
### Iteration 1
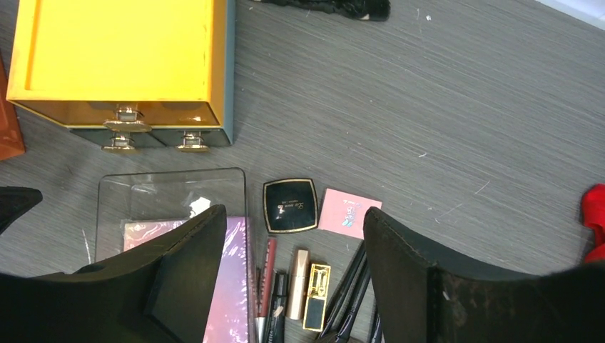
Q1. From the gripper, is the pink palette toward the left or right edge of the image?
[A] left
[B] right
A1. B

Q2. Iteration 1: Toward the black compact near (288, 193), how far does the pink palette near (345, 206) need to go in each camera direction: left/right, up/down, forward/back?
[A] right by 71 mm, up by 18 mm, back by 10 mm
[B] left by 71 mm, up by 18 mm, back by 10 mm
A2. B


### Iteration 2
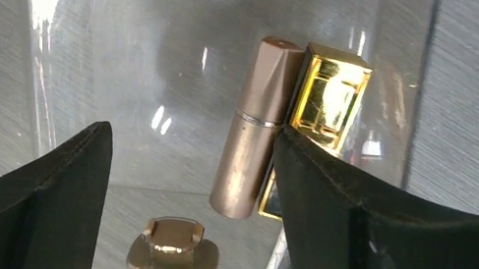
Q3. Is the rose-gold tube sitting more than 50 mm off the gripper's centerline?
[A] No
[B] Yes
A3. A

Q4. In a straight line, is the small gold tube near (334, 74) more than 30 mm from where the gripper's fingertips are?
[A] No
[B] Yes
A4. B

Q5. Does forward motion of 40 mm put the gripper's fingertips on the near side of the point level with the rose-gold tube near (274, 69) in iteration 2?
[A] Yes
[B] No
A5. B

